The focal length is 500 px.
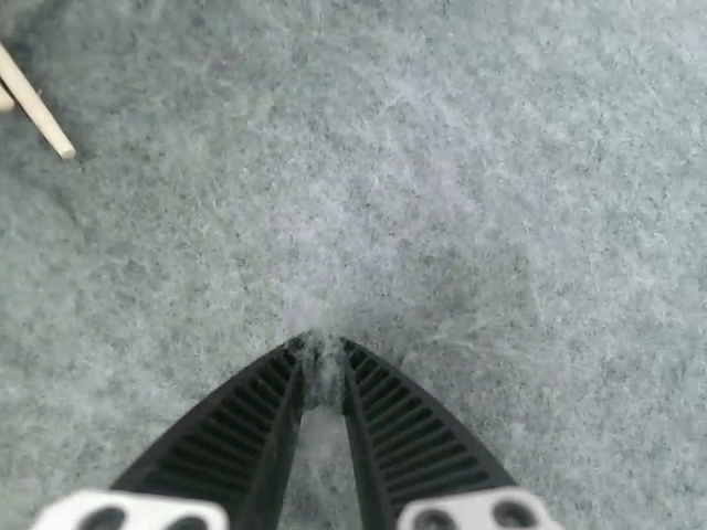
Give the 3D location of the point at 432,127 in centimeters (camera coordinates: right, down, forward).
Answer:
(2.8, -5.7, 20.3)

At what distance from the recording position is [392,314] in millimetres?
174

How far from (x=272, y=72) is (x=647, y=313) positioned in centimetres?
18.3

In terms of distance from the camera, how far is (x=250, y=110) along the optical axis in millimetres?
178

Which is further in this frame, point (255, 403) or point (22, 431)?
point (22, 431)

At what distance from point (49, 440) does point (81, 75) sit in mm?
112

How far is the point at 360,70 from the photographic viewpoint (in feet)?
0.65

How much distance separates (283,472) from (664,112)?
26.0 cm

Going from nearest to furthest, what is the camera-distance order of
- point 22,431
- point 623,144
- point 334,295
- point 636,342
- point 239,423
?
point 239,423 → point 22,431 → point 334,295 → point 636,342 → point 623,144

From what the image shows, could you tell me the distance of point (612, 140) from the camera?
0.781 ft

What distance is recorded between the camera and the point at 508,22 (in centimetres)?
23.7

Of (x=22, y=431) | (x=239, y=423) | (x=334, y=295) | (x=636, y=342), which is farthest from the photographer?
(x=636, y=342)

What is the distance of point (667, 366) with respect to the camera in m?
0.21

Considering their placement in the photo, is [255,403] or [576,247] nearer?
[255,403]

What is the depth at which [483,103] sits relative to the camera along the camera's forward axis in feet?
0.71

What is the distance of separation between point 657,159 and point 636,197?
29 millimetres

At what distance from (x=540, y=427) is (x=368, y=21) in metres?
0.17

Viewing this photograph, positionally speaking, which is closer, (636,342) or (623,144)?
(636,342)

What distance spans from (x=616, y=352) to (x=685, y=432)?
43 mm

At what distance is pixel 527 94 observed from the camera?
0.23 metres

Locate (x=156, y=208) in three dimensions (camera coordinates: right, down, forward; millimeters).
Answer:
(-65, -18, 157)

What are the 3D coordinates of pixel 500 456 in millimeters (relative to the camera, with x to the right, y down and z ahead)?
(48, 66, 173)

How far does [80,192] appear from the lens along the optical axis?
15.1 centimetres
